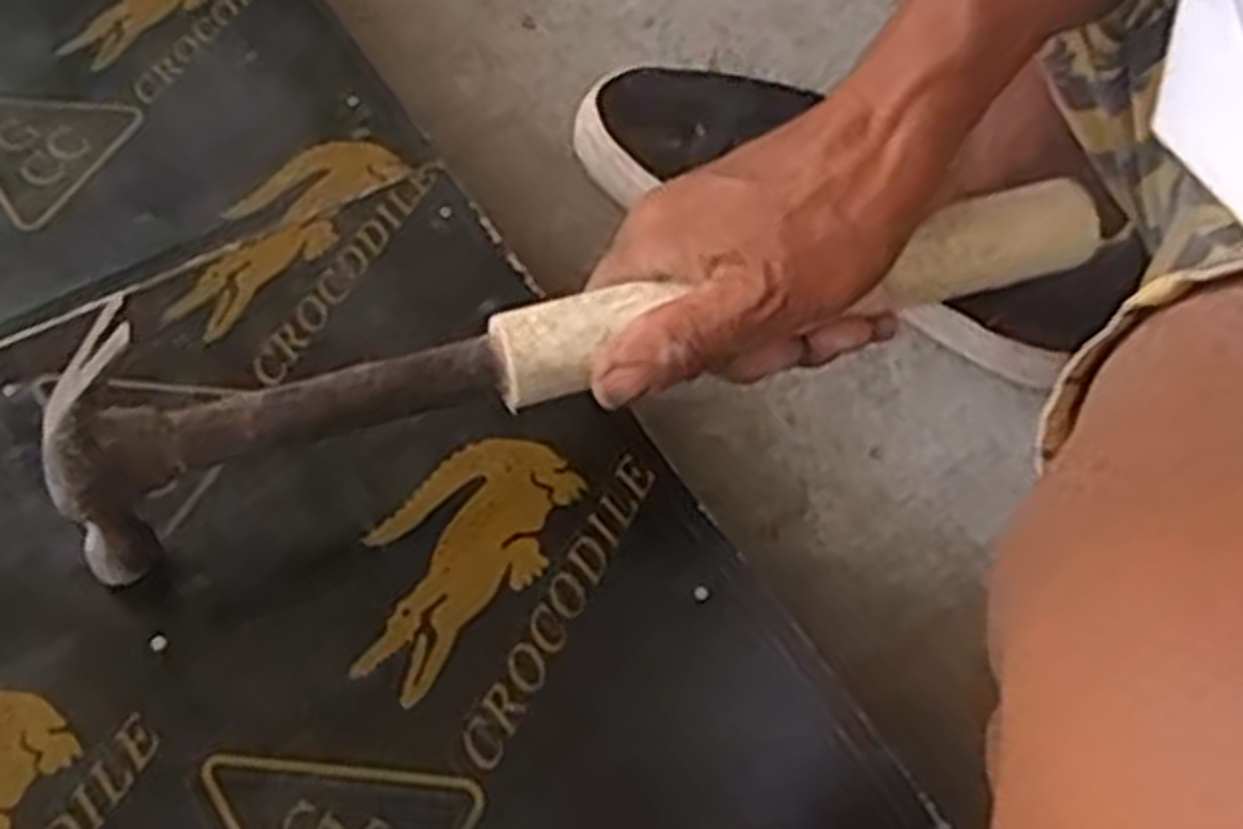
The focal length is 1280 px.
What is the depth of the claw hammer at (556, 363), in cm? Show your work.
Edges: (66, 520), (1072, 180)
Real size across the line of sight ≈ 35.9 cm
Size in the image = √((1072 - 66)² + (520 - 180)²) = 1062 px
Depth = focal length × real size / size in the image = 1280 × 35.9 / 1062 = 43.3 cm
